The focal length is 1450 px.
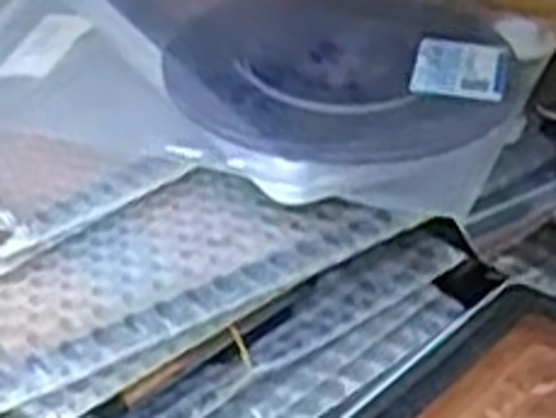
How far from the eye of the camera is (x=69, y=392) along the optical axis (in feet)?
1.352

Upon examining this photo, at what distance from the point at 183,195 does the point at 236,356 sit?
59 millimetres

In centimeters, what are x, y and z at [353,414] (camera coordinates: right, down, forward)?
(2.4, 6.5, 45.8)

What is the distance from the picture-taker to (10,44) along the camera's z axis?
51.8cm

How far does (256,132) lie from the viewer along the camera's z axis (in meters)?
0.465

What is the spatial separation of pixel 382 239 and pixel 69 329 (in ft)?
0.350

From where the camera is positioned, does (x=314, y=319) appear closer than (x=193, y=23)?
Yes

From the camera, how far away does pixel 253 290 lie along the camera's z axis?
441 millimetres

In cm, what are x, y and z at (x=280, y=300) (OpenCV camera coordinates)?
(0.1, 2.9, 46.2)

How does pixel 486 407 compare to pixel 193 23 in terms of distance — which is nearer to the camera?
pixel 486 407

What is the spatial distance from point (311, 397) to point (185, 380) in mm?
45

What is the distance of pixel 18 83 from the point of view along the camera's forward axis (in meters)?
0.500

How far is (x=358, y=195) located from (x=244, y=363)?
6.5 cm

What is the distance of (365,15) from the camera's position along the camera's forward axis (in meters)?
0.523

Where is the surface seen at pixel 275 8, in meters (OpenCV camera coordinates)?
(-0.001, -0.071, 0.514)

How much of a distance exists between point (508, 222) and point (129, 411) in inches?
5.62

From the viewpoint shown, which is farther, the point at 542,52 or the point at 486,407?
the point at 542,52

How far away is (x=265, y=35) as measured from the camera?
50.1 centimetres

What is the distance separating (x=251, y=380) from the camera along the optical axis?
0.454 meters

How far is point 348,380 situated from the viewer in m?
0.471

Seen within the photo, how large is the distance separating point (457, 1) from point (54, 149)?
165 mm
